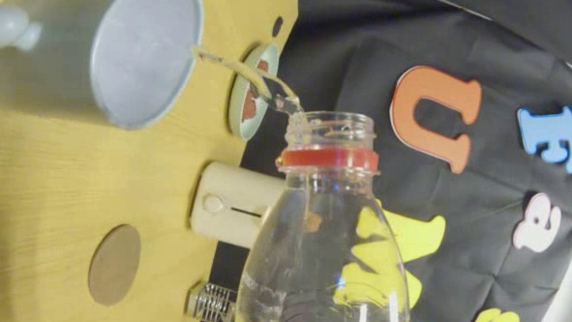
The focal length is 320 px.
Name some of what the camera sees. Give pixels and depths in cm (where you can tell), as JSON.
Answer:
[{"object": "round brown coaster", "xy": [113, 264], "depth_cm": 28.7}, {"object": "pale blue cup", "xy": [94, 48]}, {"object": "wooden table", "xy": [0, 179]}, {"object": "round decorated disc", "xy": [252, 94]}, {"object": "clear plastic bottle", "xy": [325, 267]}]

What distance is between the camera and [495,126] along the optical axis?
0.887m

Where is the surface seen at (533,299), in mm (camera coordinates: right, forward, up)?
(1016, 887, -624)

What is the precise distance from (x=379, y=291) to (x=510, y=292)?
1255mm

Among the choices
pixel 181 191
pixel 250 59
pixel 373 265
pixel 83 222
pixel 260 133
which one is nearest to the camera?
pixel 373 265

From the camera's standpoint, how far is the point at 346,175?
0.094m

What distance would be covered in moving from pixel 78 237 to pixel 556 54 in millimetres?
1420

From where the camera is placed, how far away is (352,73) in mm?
856

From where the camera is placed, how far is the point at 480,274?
2.873 ft

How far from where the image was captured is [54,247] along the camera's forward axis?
195 mm

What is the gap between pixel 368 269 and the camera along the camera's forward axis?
0.277 feet

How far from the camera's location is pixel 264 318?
0.084 meters

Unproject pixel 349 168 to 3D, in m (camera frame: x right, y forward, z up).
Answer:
(0.019, 0.093, -0.002)

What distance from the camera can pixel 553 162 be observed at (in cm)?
90.0

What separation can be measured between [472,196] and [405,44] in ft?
1.929

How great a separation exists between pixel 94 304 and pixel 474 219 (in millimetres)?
1024

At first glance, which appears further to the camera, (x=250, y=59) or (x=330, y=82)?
(x=330, y=82)
